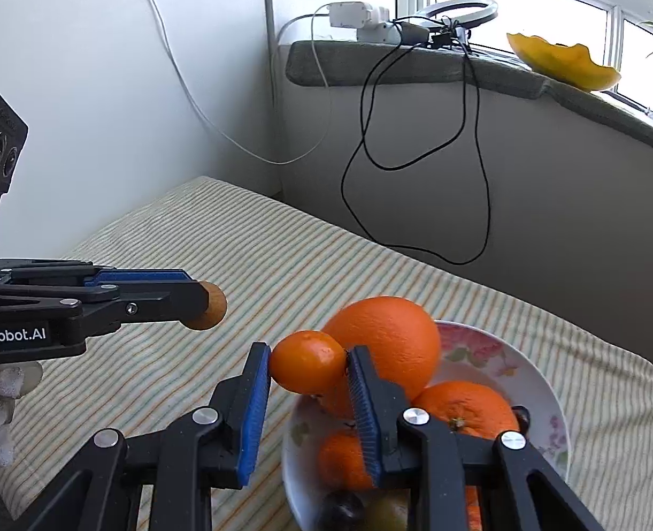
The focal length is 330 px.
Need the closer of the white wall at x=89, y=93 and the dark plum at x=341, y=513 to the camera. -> the dark plum
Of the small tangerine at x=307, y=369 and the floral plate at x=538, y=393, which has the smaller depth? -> the small tangerine
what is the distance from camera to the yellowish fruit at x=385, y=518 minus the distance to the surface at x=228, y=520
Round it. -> approximately -0.02 m
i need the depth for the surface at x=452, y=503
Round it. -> approximately 0.05 m
